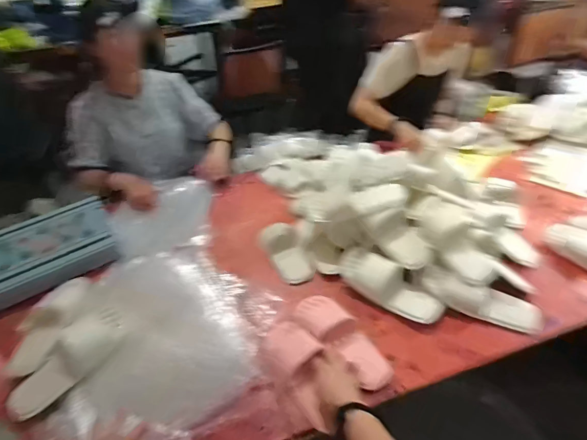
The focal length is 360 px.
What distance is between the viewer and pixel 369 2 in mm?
1877

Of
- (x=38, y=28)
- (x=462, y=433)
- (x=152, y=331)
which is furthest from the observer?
(x=38, y=28)

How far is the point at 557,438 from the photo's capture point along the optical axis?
0.962 metres

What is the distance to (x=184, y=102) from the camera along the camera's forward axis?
4.285 ft

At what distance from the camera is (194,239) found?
0.983 meters

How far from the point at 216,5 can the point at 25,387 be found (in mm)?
2093

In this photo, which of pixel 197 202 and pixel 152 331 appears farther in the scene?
pixel 197 202

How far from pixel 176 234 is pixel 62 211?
0.344 meters

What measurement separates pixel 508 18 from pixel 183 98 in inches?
62.83

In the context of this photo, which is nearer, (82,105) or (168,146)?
(82,105)

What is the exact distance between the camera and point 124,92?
3.920ft

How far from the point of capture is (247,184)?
1.170m

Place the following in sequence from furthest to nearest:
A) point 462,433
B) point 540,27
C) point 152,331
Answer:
point 540,27
point 462,433
point 152,331

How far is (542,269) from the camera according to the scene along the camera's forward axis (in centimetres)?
91.4

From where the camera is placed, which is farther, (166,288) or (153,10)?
(153,10)

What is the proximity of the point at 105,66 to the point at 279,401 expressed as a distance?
3.580 feet

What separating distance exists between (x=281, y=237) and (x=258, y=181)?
272mm

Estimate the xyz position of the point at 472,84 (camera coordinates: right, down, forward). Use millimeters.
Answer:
(840, -640, 1777)

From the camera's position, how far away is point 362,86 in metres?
1.382

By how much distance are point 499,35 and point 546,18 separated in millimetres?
199

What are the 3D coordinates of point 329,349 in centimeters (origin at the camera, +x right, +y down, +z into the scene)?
(6.9, 25.4, 71.2)

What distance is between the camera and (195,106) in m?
1.325

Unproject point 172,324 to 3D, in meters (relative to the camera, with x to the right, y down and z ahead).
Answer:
(-0.266, 0.229, 0.771)
